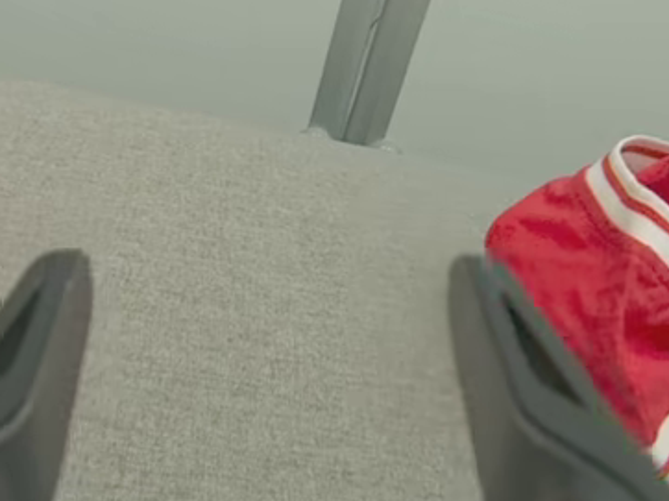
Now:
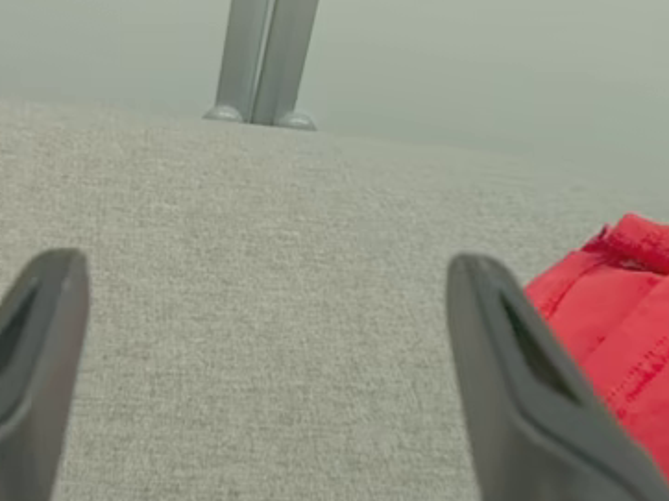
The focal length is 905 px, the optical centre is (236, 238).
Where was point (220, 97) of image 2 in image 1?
[315, 117]
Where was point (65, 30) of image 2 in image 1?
[172, 42]
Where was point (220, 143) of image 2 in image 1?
[329, 158]
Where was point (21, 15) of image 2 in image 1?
[132, 25]
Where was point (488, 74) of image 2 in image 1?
[580, 119]
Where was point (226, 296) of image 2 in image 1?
[339, 297]
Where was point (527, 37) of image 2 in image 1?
[622, 86]
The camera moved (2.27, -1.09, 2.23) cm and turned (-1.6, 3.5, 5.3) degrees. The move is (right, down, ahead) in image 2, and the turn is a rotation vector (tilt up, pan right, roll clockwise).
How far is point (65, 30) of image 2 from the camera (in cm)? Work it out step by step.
Same point in image 1: (172, 42)
Lens distortion: small
With the camera's turn undone = (172, 42) rotated by (1.6, -3.5, -5.3) degrees = (96, 23)
Disparity in x = 96 − 65 = 31 px
Pixels from centre = 96 − 236 = -140 px
Depth = (focal length × move right − pixels from centre × move ahead) ÷ disparity = (905 × 2.27 − (-140) × 2.23) ÷ 31 = (2054.35 − (-312.2)) ÷ 31 = 2366.55 ÷ 31 = 76.3 cm
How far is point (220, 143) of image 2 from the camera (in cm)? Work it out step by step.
Same point in image 1: (329, 158)
Lens distortion: small
With the camera's turn undone = (329, 158) rotated by (1.6, -3.5, -5.3) degrees = (265, 127)
Disparity in x = 265 − 220 = 45 px
Pixels from centre = 265 − 236 = 29 px
Depth = (focal length × move right − pixels from centre × move ahead) ÷ disparity = (905 × 2.27 − 29 × 2.23) ÷ 45 = (2054.35 − 64.67) ÷ 45 = 1989.68 ÷ 45 = 44.2 cm
